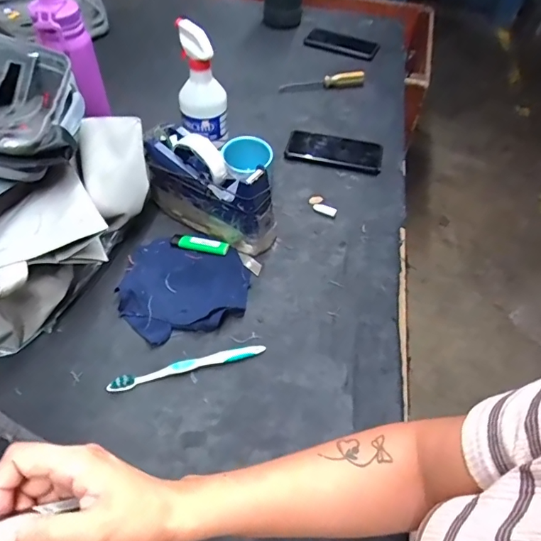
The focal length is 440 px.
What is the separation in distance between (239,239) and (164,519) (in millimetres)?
386

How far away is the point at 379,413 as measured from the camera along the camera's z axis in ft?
1.598

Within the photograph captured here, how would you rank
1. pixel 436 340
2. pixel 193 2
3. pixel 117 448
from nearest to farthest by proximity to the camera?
pixel 117 448 < pixel 193 2 < pixel 436 340

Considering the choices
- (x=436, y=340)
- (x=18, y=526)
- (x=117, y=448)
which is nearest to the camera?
(x=18, y=526)

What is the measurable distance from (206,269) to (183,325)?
0.307 feet

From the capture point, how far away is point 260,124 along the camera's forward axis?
0.816 metres

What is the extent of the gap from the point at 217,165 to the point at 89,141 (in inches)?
7.29

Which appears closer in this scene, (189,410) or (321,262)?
(189,410)

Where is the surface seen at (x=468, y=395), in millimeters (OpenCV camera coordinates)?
(598, 377, 1328)

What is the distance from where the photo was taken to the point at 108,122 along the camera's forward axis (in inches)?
24.00

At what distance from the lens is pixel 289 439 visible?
460 millimetres

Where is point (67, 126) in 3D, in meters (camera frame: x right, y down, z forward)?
(-0.239, -0.170, 0.518)

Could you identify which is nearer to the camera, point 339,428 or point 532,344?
point 339,428

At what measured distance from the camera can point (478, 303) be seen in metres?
1.596

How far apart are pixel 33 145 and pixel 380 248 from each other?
460 millimetres

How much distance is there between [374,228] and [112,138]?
0.395 metres

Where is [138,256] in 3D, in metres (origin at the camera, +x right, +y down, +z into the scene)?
(-0.183, -0.019, 0.606)

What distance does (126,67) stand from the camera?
39.94 inches

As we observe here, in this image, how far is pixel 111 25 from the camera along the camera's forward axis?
1.040 meters

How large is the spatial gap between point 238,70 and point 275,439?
3.312 feet

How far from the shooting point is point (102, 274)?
0.594 metres

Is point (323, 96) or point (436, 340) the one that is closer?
point (323, 96)

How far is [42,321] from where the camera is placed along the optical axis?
51.9 cm
